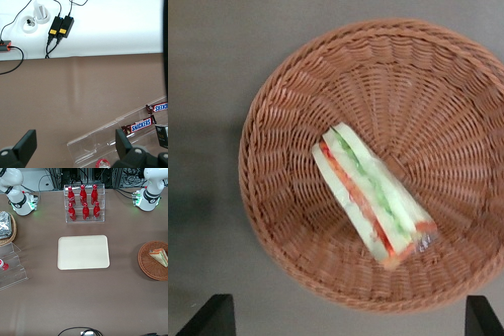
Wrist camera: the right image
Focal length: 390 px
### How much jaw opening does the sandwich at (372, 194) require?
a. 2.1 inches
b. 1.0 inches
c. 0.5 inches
a.

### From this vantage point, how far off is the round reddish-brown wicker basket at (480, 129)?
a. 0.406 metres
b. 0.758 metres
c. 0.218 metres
a.

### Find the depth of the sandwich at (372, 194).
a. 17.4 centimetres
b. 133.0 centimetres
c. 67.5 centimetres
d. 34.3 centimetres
d.

